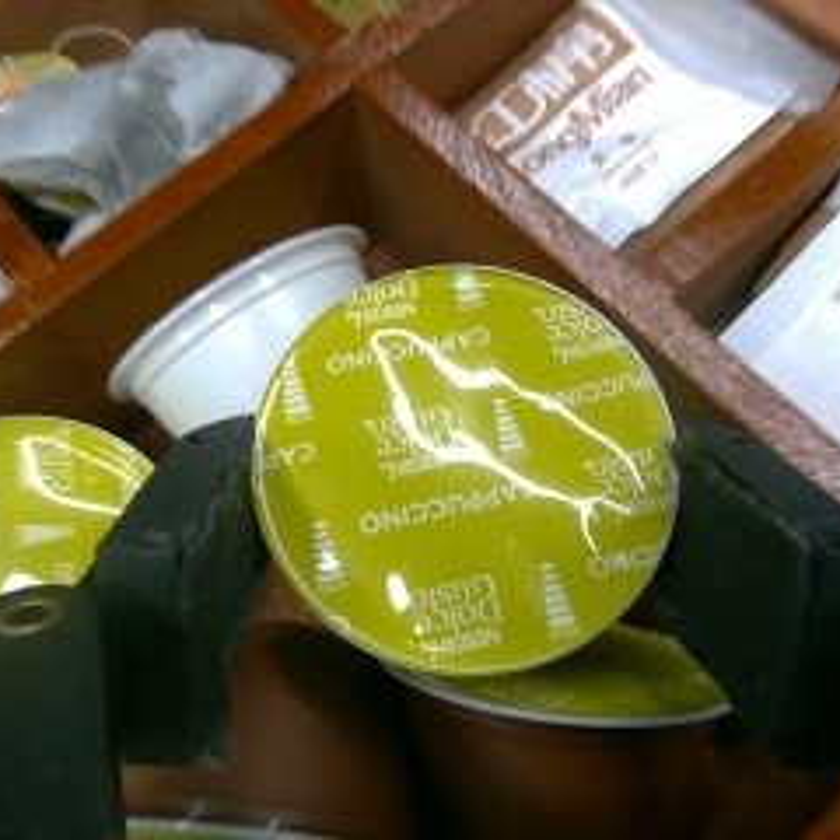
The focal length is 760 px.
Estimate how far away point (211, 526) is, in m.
0.071
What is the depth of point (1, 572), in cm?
11.7
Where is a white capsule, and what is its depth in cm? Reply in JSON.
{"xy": [232, 341], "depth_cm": 11.4}
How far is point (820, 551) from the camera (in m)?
0.064
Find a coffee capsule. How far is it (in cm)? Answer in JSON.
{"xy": [463, 474], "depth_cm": 8.0}
